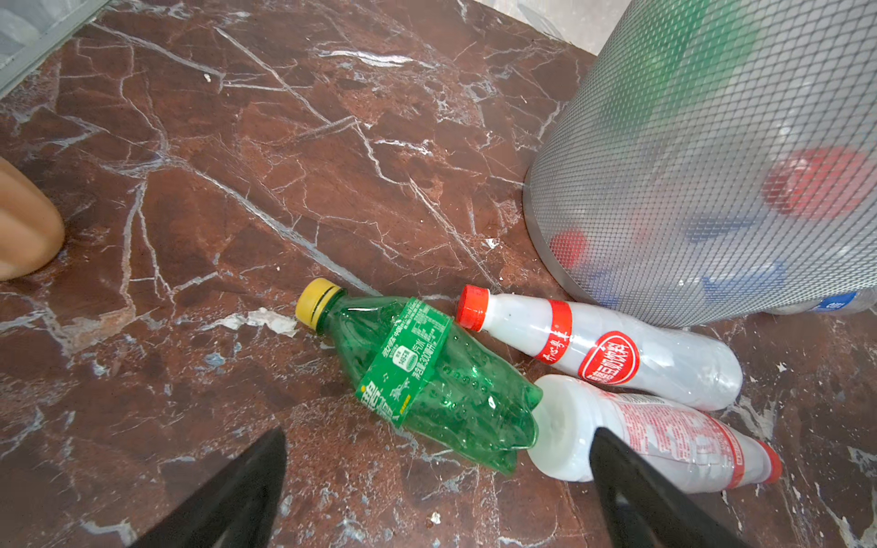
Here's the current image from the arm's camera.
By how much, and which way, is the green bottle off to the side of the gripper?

Left 0.5 centimetres.

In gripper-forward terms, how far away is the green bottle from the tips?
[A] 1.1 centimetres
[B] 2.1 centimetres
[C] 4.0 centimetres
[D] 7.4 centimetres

D

